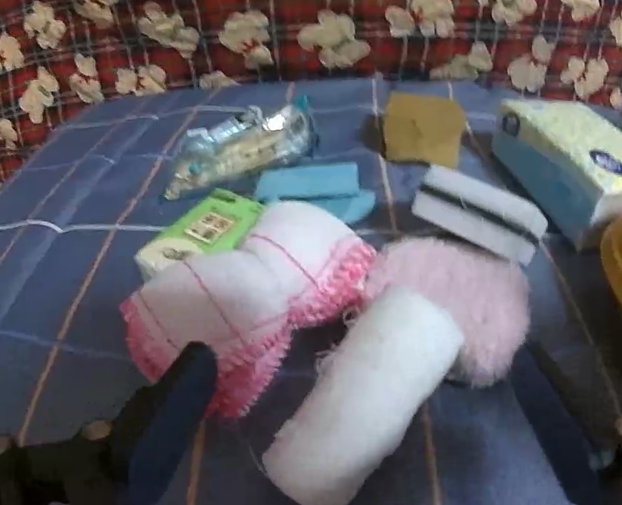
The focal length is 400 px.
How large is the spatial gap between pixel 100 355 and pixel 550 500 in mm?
206

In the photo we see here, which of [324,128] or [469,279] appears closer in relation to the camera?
[469,279]

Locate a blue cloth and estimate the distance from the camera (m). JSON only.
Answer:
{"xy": [310, 185], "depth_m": 0.236}

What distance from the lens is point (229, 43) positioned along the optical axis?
39.6 cm

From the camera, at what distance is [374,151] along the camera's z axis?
294 mm

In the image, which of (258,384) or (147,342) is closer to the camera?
(147,342)

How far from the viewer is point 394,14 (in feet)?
1.178

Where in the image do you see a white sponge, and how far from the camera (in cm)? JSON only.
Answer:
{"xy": [479, 216], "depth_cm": 16.6}

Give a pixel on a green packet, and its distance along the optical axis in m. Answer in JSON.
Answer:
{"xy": [204, 231], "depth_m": 0.196}

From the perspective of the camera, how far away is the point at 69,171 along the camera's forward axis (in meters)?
0.306

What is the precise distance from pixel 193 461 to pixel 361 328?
85 mm

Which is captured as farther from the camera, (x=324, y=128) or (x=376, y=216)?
(x=324, y=128)

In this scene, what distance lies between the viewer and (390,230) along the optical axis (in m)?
0.228

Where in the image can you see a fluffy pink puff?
[460,307]

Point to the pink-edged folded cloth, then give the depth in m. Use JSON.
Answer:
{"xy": [245, 295], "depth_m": 0.144}

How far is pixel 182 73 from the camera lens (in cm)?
43.6

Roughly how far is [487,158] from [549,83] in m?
0.246

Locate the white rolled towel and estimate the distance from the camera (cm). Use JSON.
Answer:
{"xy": [368, 410], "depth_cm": 11.3}

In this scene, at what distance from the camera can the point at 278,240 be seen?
16.0cm

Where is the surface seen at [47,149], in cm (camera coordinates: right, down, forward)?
(-29.1, -10.6, 35.2)

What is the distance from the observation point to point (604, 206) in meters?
0.180

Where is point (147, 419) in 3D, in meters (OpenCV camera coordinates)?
(-0.038, 0.037, 0.079)

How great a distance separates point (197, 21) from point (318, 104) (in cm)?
17.4
